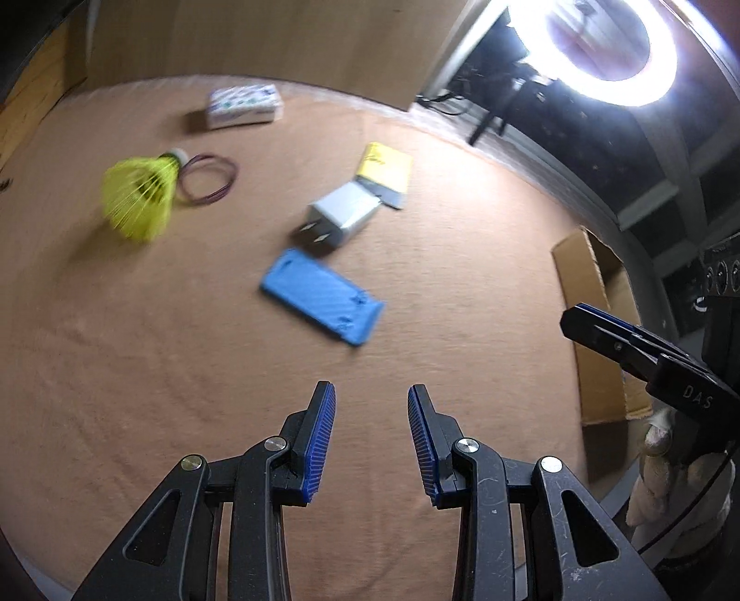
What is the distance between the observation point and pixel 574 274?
0.982 feet

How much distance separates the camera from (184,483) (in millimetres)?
54

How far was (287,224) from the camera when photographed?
200 mm

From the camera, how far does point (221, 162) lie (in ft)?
0.651

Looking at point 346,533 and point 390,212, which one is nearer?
point 346,533

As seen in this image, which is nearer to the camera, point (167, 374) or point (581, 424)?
point (167, 374)

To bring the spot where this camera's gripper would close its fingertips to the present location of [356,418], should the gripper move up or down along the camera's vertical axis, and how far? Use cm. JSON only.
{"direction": "down", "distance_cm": 2.9}

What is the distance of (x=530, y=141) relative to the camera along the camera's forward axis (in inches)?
20.20

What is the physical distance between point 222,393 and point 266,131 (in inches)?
9.66

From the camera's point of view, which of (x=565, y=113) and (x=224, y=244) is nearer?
(x=224, y=244)

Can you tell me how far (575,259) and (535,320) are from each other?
0.122 metres

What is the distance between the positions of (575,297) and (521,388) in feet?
0.539

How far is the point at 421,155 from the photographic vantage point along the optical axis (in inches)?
11.97

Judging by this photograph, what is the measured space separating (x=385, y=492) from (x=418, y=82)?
478 millimetres

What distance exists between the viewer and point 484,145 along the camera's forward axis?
413 mm

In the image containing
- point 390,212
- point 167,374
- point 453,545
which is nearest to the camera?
point 167,374

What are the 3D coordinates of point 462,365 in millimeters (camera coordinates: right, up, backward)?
(71, -39, -213)

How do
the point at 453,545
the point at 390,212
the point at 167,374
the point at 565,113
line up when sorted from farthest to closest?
the point at 565,113, the point at 390,212, the point at 453,545, the point at 167,374

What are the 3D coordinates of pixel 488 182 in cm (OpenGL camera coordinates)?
(16.4, 18.6, -34.5)

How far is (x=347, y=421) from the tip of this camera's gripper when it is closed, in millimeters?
49

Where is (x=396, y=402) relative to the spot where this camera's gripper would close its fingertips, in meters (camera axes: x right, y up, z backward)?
(0.017, -0.023, -0.052)

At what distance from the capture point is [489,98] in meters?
0.432

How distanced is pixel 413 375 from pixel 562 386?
0.638 ft

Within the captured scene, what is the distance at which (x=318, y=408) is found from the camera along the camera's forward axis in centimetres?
9.4

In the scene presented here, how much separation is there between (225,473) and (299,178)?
22.8cm

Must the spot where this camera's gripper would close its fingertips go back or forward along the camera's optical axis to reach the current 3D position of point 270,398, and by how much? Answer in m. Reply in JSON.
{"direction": "forward", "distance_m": 0.023}

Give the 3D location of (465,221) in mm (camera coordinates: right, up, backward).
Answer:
(102, 101, -283)
